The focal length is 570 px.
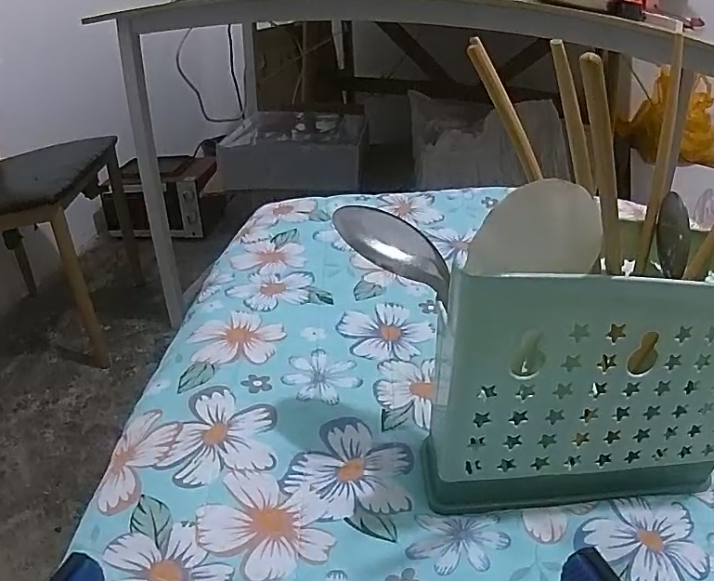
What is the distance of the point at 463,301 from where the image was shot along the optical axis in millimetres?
221

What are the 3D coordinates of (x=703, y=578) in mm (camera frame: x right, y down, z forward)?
(184, 139, 229)

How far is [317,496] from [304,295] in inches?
7.73

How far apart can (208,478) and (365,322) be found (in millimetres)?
175

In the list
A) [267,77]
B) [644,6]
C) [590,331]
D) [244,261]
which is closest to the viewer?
[590,331]

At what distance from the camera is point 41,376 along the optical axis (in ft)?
3.658

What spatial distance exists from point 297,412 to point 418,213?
289 millimetres

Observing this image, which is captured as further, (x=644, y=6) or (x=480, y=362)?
(x=644, y=6)

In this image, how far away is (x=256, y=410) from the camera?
1.092ft

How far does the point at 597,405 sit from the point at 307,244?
0.329m

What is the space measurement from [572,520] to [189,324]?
298 mm

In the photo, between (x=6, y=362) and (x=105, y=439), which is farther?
(x=6, y=362)

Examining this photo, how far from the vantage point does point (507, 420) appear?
0.831 feet

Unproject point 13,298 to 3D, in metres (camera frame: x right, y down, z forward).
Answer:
(-0.922, -0.015, 1.348)

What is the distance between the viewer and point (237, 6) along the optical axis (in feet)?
2.733

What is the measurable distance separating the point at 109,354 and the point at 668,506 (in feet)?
3.816

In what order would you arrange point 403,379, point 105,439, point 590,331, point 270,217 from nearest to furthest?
point 590,331 → point 403,379 → point 270,217 → point 105,439

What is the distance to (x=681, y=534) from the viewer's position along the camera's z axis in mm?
254

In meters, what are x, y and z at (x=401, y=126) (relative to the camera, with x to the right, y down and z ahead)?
(0.131, -0.485, 1.636)

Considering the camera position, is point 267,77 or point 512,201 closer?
point 512,201

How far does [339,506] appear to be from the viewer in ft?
0.906

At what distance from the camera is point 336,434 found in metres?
0.322

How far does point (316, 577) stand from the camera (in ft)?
0.792
